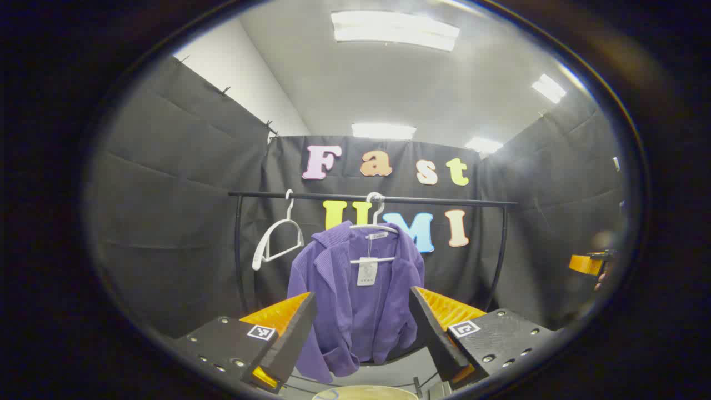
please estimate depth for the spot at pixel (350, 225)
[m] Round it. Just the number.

0.42

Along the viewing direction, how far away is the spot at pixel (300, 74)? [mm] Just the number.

1754

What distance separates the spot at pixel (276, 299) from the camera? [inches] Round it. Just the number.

38

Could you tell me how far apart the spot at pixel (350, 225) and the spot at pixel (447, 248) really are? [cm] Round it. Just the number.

102

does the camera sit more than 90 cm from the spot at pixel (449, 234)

yes

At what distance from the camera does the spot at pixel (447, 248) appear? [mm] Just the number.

1116

